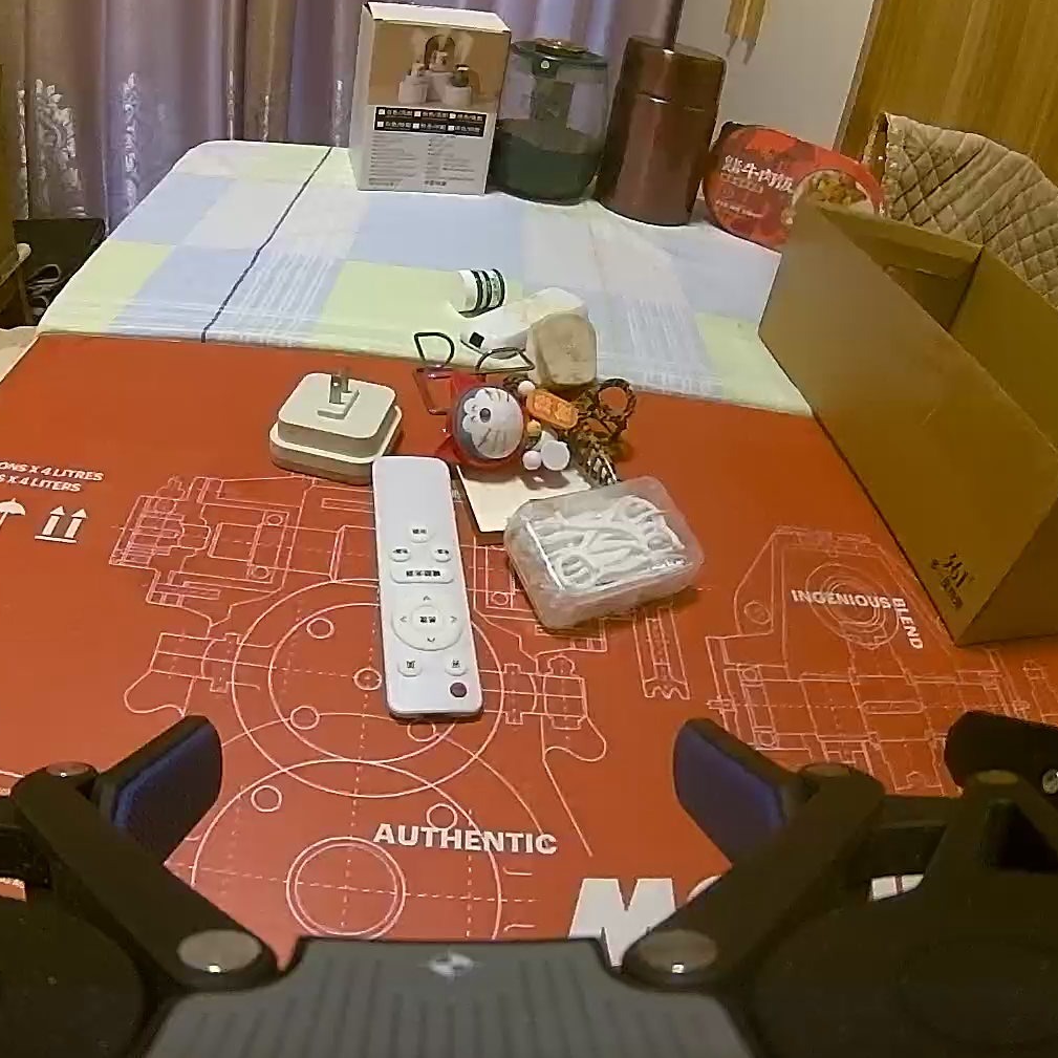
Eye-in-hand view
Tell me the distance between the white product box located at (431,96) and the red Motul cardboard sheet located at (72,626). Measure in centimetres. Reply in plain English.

Between the white product box located at (431,96) and the red Motul cardboard sheet located at (72,626), the distance is 61.6cm.

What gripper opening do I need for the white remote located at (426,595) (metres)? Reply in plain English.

Edge to edge, the white remote located at (426,595) spans 0.039m.

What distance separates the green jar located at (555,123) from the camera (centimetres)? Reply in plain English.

The z-distance from the camera to the green jar located at (555,123) is 71.8cm.

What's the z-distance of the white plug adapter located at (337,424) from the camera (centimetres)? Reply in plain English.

The z-distance from the camera to the white plug adapter located at (337,424) is 40.7cm.

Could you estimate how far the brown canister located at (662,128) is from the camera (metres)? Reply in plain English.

Measured from the camera, the brown canister located at (662,128) is 0.702m away.

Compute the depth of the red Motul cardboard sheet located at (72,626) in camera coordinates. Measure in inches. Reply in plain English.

In this image, the depth of the red Motul cardboard sheet located at (72,626) is roughly 13.0in.

